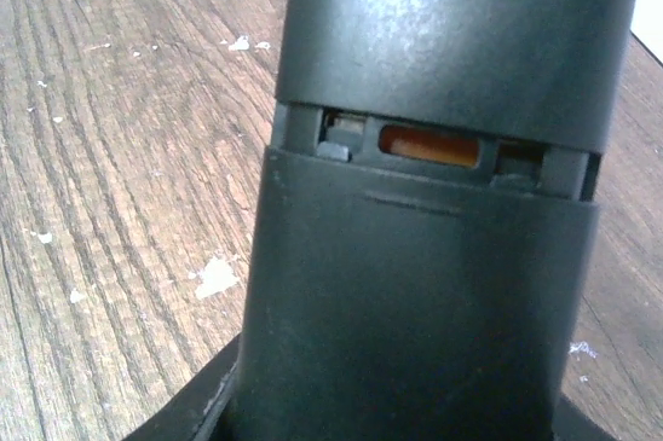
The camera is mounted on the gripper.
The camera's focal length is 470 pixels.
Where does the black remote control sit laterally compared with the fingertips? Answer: From here, 0.2 inches to the right.
